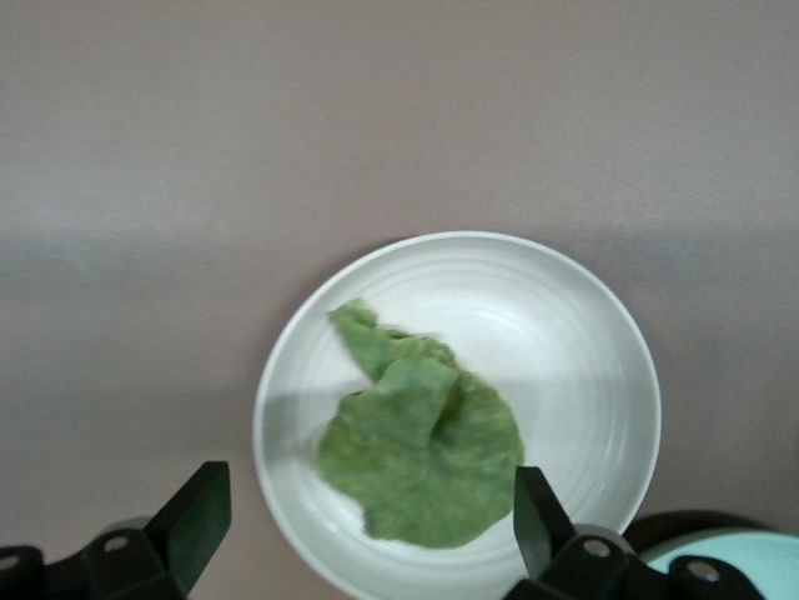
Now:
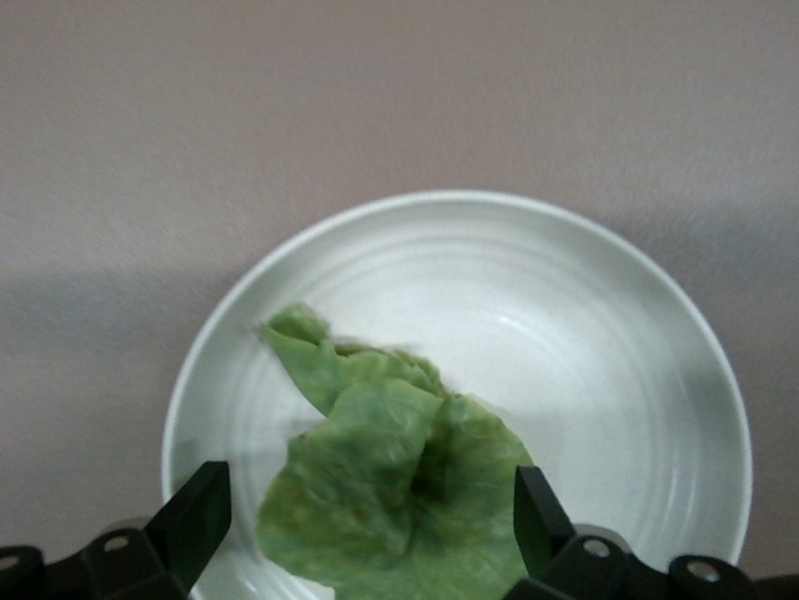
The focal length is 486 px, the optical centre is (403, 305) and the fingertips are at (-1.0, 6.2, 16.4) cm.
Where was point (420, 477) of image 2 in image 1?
[438, 428]
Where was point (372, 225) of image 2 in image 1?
[418, 249]
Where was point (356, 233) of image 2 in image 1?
[407, 253]
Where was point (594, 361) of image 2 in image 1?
[563, 354]
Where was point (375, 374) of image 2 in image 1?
[414, 353]
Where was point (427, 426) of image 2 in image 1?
[446, 393]
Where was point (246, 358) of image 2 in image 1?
[318, 334]
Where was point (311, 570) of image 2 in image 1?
[354, 490]
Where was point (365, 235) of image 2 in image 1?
[412, 254]
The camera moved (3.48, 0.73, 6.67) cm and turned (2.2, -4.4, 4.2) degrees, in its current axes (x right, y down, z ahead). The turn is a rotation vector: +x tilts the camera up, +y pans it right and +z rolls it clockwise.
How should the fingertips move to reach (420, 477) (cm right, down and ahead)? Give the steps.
Same point in image 1: (438, 428)
Lens distortion: small
Without the rotation = (438, 428) rotated by (-2.2, 4.4, -4.2) degrees = (486, 445)
Shift in x = 486 − 420 = 66 px
Pixels from centre = 486 − 403 = 83 px
Depth = (focal length × move right − pixels from centre × move ahead) / shift = (486 × 3.48 − 83 × 6.67) / 66 = (1691.28 − 553.61) / 66 = 1137.67 / 66 = 17.2 cm
Right of the camera = (x − centre x) × depth / focal length = (420 − 403) × 17.2 / 486 = 0.6 cm
Down from the camera = (y − centre y) × depth / focal length = (477 − 305) × 17.2 / 486 = 6.1 cm
Offset = (right, down, depth) − fingertips = (0.6, 6.1, 17.2) − (-1.0, 6.2, 16.4) = (1.6, -0.1, 0.8) cm
Between the fingers? maybe
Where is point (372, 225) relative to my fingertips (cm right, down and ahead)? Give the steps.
Same point in image 1: (418, 249)
Lens distortion: small
Without the rotation = (418, 249) rotated by (-2.2, 4.4, -4.2) degrees = (452, 265)
Shift in x = 452 − 372 = 80 px
Pixels from centre = 452 − 403 = 49 px
Depth = (focal length × move right − pixels from centre × move ahead) / shift = (486 × 3.48 − 49 × 6.67) / 80 = (1691.28 − 326.83) / 80 = 1364.45 / 80 = 17.1 cm
Right of the camera = (x − centre x) × depth / focal length = (372 − 403) × 17.1 / 486 = -1.1 cm
Down from the camera = (y − centre y) × depth / focal length = (225 − 305) × 17.1 / 486 = -2.8 cm
Offset = (right, down, depth) − fingertips = (-1.1, -2.8, 17.1) − (-1.0, 6.2, 16.4) = (-0.1, -9.0, 0.7) cm
Between the fingers? no
